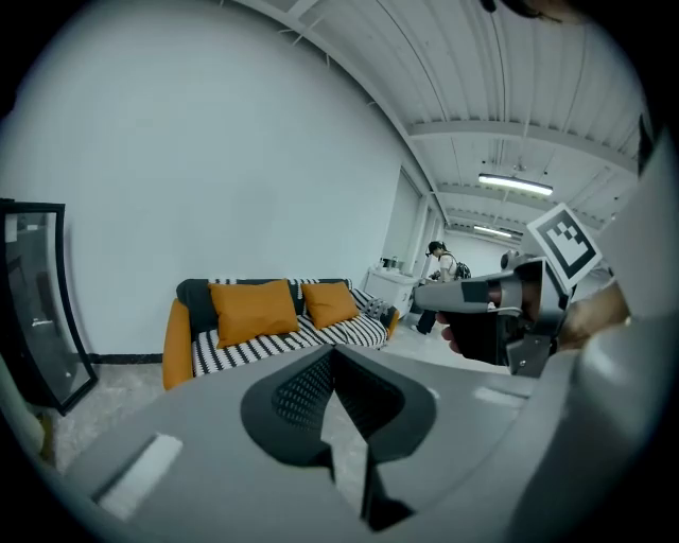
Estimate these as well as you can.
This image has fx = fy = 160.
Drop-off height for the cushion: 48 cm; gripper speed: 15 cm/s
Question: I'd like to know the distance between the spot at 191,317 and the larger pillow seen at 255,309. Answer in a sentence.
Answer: My estimate is 39cm.

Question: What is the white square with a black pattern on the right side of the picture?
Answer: It's a printed square marker, like a fiducial tag, attached to the handheld device.

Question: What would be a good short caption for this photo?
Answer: Gripper view of a couch in a white room

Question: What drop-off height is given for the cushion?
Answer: The drop-off height for the cushion is 48 cm.

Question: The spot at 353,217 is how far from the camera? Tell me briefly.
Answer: Approximately 162cm.

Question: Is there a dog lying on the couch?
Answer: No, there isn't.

